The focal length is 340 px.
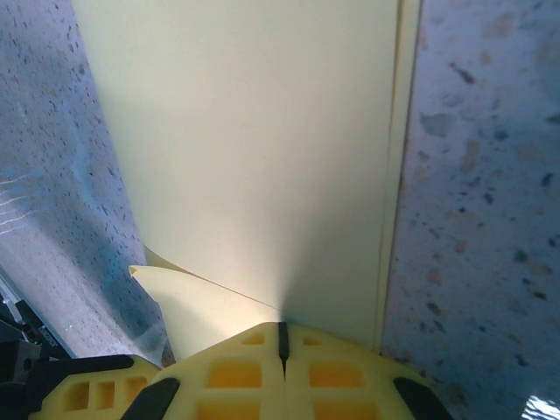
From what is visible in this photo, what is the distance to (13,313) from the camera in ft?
1.581

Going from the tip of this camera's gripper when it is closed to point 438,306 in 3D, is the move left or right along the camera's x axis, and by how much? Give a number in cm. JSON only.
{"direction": "right", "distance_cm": 2.7}

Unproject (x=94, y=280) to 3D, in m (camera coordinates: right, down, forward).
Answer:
(-0.110, 0.040, 0.201)

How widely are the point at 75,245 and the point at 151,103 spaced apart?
143 mm

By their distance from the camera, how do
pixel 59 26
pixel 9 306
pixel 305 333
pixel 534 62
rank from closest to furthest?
pixel 534 62 < pixel 305 333 < pixel 59 26 < pixel 9 306

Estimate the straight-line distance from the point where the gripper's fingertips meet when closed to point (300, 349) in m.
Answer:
0.020

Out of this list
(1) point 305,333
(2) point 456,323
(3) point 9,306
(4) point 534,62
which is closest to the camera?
(4) point 534,62

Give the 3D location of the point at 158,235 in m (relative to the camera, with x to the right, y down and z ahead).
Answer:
(-0.043, 0.008, 0.121)

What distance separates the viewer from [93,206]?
0.152 meters

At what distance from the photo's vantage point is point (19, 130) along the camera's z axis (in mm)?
178

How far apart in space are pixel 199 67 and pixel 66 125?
0.092 metres

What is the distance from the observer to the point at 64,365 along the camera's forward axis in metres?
0.146

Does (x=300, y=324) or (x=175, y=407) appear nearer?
(x=175, y=407)

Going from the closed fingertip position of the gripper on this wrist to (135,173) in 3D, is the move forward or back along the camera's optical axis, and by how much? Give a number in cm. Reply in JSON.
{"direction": "forward", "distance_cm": 2.1}

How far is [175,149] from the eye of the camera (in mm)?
94

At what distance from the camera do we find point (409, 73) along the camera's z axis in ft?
0.161

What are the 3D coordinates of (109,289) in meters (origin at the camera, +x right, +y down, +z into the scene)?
(-0.095, 0.042, 0.188)

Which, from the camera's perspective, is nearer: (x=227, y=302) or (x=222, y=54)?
(x=222, y=54)

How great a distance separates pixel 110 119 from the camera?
11.0 cm

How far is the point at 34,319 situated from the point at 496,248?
21.97 inches

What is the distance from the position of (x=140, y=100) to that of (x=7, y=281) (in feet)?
1.918

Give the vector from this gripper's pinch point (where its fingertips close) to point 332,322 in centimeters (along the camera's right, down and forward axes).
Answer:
(1.1, -0.9, -1.1)

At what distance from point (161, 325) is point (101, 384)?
0.033 meters

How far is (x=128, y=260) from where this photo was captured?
15.2cm

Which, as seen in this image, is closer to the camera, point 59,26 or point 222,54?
point 222,54

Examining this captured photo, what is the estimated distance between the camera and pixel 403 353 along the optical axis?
0.071 metres

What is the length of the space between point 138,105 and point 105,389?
12.2 cm
